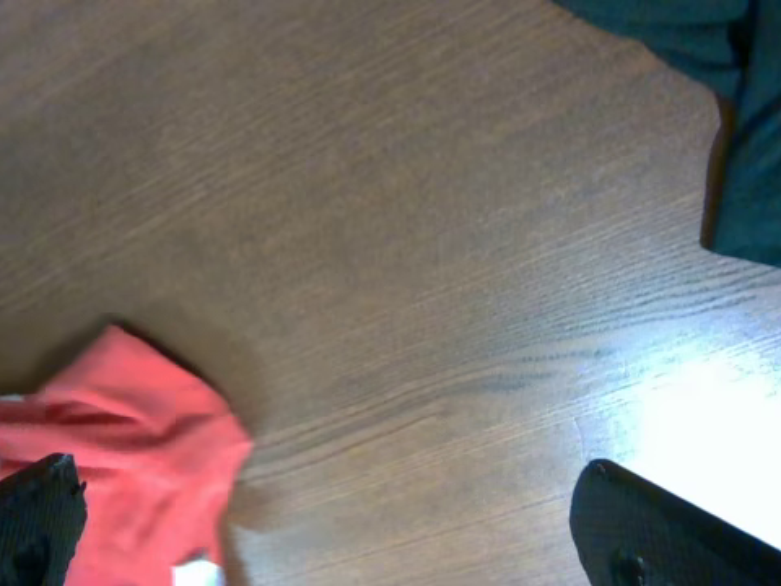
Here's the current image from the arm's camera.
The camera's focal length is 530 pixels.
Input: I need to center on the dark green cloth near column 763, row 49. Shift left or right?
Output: Right.
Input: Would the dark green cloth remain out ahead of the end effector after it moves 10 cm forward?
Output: Yes.
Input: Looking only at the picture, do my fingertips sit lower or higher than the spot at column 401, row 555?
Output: Higher.
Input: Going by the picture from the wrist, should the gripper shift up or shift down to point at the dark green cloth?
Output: Up.
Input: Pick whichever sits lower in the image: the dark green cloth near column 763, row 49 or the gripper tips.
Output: The gripper tips.
